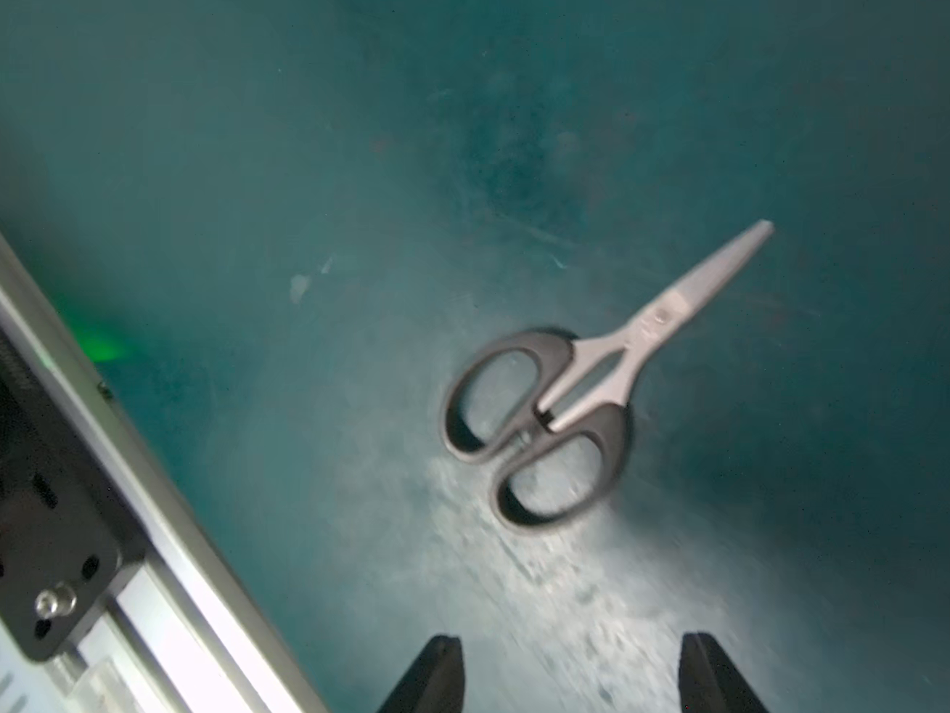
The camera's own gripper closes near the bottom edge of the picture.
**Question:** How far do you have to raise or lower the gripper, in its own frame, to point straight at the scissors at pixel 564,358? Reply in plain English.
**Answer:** It's 1.1 inches up in the gripper's frame.

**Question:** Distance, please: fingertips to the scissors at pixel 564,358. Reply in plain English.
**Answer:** Looks like 3.5 inches.

